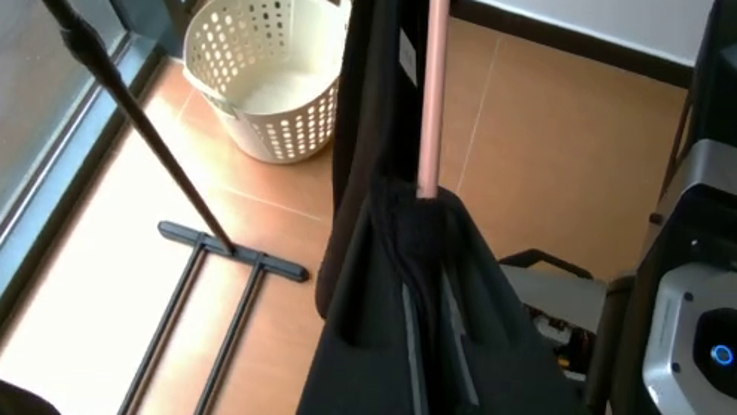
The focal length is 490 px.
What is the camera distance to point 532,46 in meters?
1.592

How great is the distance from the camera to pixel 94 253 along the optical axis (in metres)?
1.238

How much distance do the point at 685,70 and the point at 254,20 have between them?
4.289ft

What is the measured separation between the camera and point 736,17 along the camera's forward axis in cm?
49.2

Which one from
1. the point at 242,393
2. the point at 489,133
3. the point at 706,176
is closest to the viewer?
the point at 706,176

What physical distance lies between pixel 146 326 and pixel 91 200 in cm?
39.1

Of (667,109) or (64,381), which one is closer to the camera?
(64,381)

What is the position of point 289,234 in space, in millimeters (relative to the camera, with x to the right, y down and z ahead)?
(-210, 71, 1278)

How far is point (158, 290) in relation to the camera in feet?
3.958

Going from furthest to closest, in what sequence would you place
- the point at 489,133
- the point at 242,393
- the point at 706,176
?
the point at 489,133 > the point at 242,393 > the point at 706,176

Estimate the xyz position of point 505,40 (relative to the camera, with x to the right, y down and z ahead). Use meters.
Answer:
(0.457, -0.553, 1.599)

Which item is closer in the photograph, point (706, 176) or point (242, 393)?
point (706, 176)

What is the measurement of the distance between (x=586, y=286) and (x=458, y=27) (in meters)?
0.992

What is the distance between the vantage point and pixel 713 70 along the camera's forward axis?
476 millimetres

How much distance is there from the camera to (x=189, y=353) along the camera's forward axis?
3.766 ft

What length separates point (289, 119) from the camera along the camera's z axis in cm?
106.9

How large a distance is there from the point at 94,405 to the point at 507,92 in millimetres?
1416

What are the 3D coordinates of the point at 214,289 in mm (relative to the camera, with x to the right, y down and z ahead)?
(-387, 206, 1210)

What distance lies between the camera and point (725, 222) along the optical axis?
433 millimetres

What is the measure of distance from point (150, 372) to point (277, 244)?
42.5 centimetres

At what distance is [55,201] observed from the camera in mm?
1220

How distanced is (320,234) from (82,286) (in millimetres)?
610

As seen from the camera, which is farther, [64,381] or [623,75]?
[623,75]
